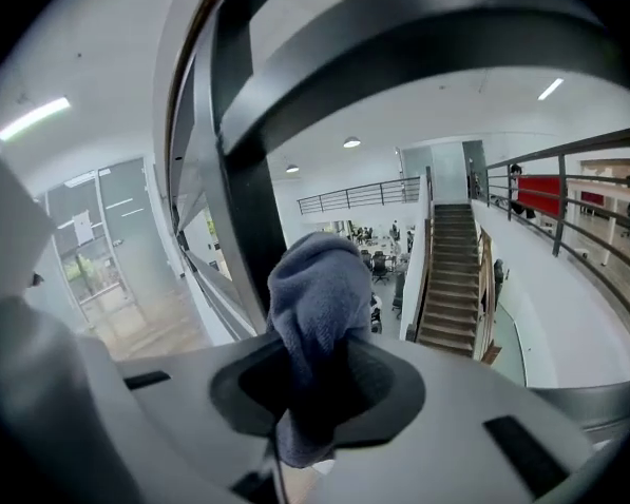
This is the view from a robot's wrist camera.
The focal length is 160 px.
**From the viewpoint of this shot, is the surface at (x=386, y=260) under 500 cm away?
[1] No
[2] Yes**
1

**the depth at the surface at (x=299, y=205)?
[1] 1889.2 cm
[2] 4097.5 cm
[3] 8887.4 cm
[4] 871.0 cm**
4

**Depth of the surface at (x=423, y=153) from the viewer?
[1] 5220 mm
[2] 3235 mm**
1

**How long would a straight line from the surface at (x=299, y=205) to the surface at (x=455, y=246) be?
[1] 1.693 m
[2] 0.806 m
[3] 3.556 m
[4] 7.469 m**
4

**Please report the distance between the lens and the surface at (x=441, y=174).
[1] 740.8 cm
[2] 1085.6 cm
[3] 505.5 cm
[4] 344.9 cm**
3

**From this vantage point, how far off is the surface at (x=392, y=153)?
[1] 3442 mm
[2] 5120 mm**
2

